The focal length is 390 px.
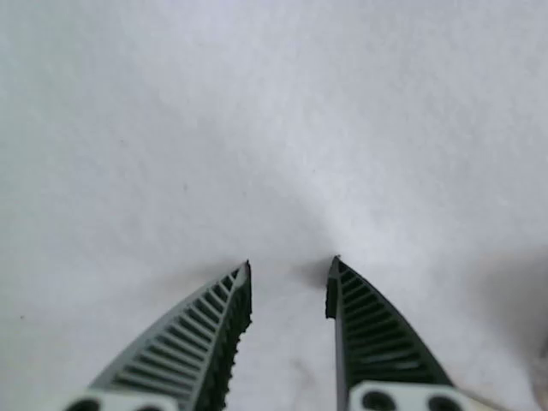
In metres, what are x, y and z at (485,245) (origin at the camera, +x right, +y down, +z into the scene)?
(0.067, 0.012, 0.123)

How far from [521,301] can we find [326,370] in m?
0.067

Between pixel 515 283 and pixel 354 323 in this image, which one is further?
pixel 515 283

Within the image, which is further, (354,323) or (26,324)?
(26,324)

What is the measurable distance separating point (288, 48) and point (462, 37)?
0.166 feet

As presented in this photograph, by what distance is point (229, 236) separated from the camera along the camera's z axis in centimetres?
12.5

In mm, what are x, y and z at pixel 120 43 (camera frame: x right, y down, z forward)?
(-46, -49, 116)

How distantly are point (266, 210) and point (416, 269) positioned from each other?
0.052m

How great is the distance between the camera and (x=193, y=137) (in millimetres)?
120

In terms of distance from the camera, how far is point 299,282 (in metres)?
0.126

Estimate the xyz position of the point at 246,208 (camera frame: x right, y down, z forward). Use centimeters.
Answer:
(-0.9, 0.1, 12.3)

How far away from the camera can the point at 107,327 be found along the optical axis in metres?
0.132

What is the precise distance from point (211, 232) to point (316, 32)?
0.069 metres

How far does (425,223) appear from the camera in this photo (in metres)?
0.122

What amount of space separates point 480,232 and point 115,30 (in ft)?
0.419

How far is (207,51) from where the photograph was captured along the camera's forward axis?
116 mm

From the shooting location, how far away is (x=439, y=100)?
11.6cm

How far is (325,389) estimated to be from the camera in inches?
5.21

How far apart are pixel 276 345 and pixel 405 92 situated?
90 mm

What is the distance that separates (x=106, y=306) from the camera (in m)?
0.131
